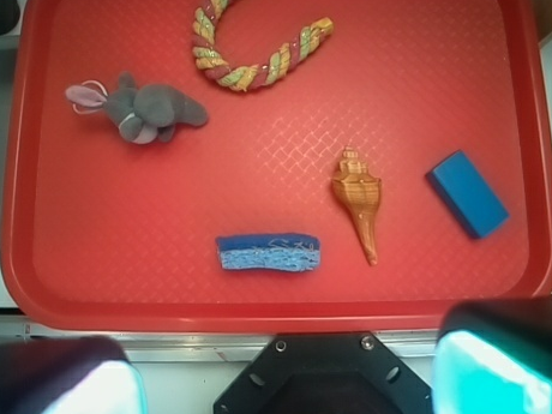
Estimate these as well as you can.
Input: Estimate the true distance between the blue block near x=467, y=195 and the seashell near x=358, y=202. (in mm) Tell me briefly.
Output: Estimated: 92 millimetres.
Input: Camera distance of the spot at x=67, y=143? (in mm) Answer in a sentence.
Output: The depth is 350 millimetres.
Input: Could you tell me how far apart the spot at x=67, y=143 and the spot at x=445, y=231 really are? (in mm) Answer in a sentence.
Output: It's about 338 millimetres.
